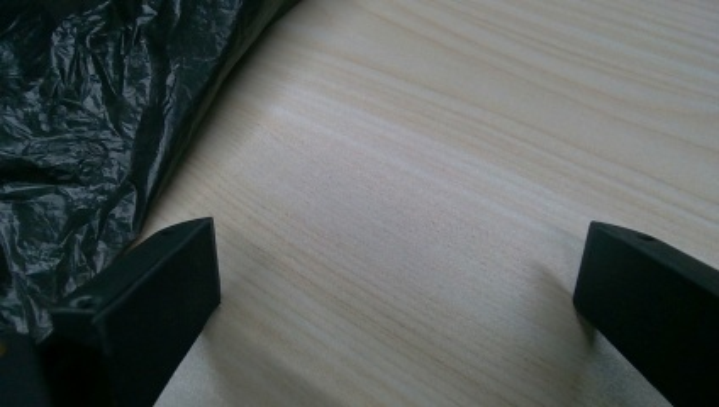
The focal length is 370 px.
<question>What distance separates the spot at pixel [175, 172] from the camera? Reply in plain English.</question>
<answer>The spot at pixel [175, 172] sits 127mm from the camera.</answer>
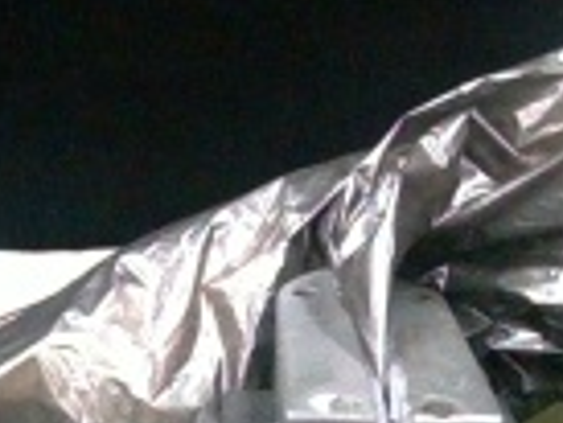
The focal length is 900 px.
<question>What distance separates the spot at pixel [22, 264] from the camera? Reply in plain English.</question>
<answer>The spot at pixel [22, 264] sits 1339mm from the camera.</answer>
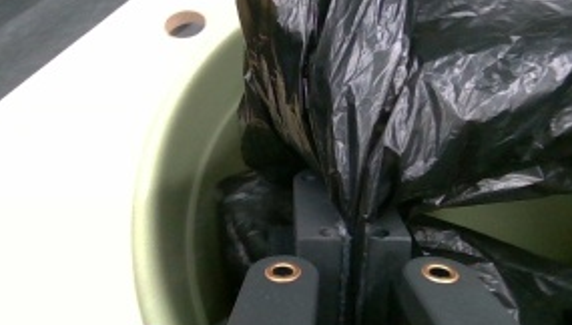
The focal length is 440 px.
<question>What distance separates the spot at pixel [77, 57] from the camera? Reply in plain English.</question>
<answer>The spot at pixel [77, 57] sits 462mm from the camera.</answer>
